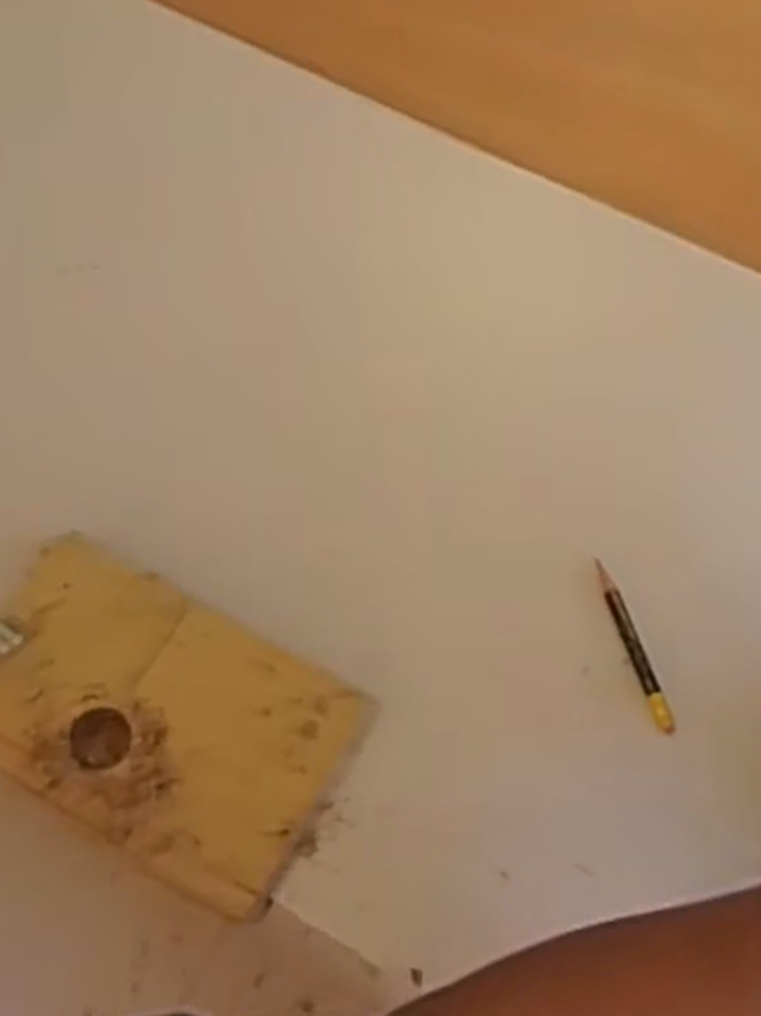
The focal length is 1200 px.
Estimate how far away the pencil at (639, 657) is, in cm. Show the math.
Opposite edges: (597, 559), (671, 734)
True span across the view ~ 10.7 cm
Span in the image = sqrt((671 - 597)**2 + (734 - 559)**2) = 190 px
Depth = focal length * true span / span in the image = 1200 * 10.7 / 190 = 67.6 cm
